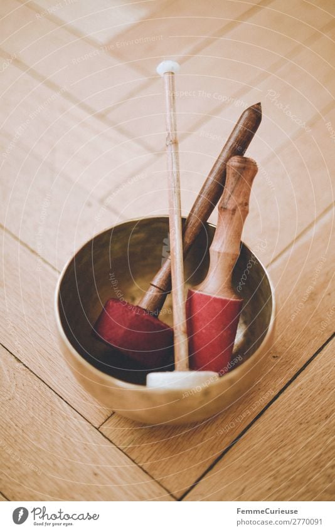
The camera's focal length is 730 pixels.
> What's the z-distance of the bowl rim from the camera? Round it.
Around 52 cm.
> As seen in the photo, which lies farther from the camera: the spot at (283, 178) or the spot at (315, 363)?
The spot at (283, 178).
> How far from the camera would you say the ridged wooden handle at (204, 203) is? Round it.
Around 63 cm.
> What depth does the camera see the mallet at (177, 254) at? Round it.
Around 60 cm.
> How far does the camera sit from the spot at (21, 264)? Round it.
Around 72 cm.
